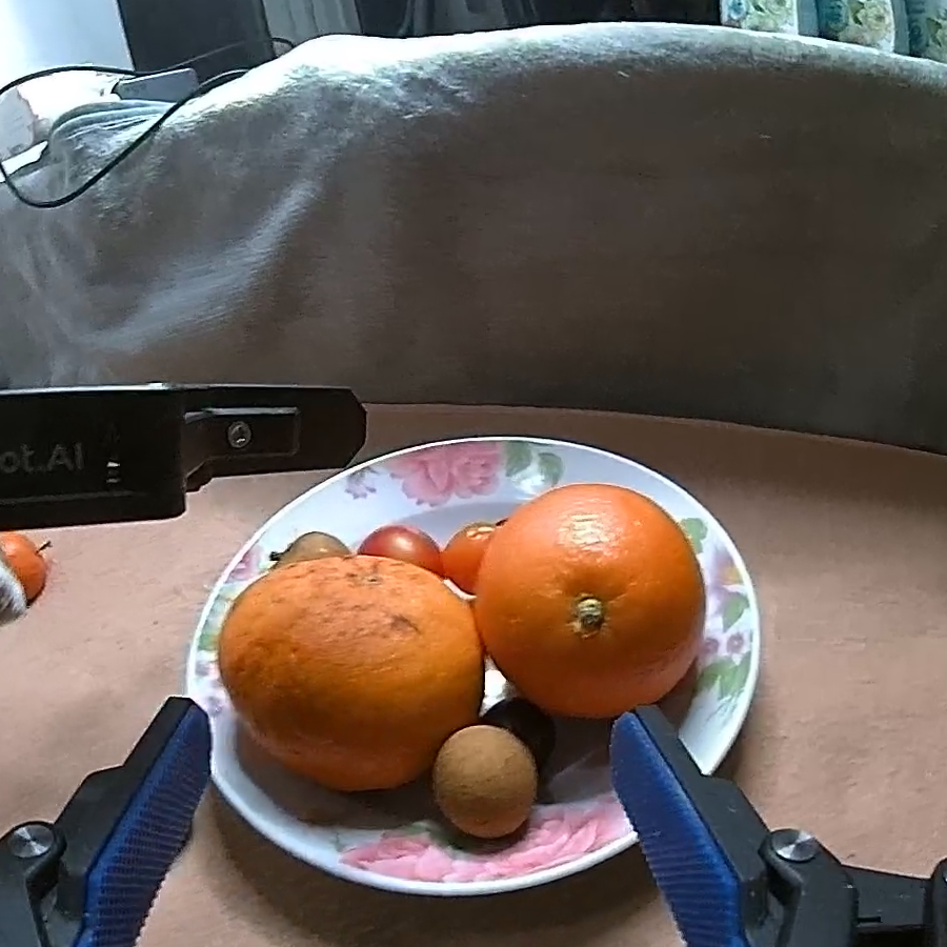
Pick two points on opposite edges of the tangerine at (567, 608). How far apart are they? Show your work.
Real size ~ 5.7 cm
Edge pixels: (483, 642), (695, 558)
Size in pixels = sqrt((695 - 483)**2 + (642 - 558)**2) = 228 px
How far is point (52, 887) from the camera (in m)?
0.065
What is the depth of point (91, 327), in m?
0.339
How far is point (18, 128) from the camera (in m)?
0.306
